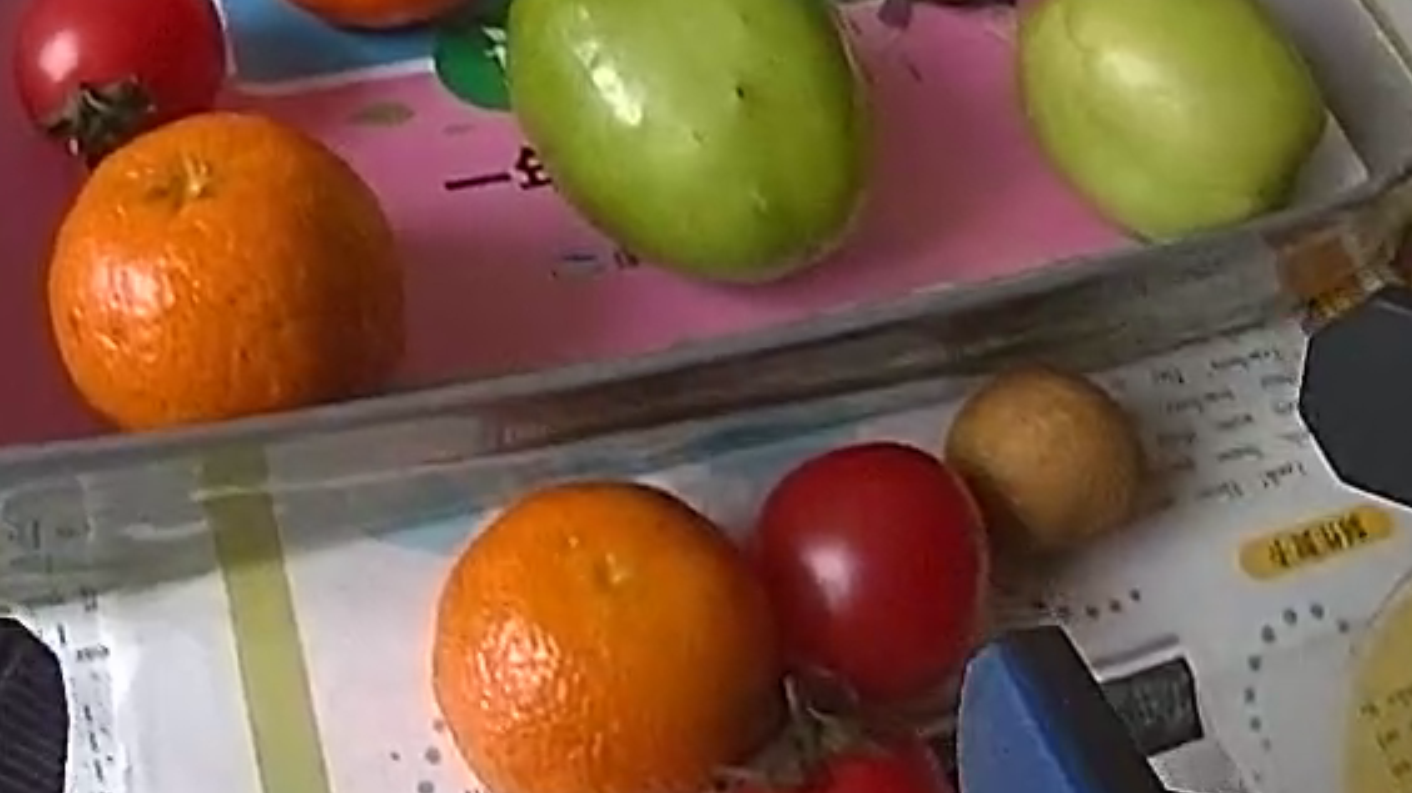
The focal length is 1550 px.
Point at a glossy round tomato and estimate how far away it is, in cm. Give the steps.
Pixel: (872, 546)
Edges: (845, 449), (914, 694)
Size in the image = √((914 - 845)² + (694 - 449)²) = 255 px
Physical size ≈ 3.1 cm
Depth = focal length × physical size / size in the image = 1550 × 3.1 / 255 = 18.8 cm
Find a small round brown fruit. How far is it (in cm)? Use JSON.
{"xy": [1052, 456], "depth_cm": 19.0}
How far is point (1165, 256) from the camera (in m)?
0.191
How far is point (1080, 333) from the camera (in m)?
0.205
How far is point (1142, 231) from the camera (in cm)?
21.4
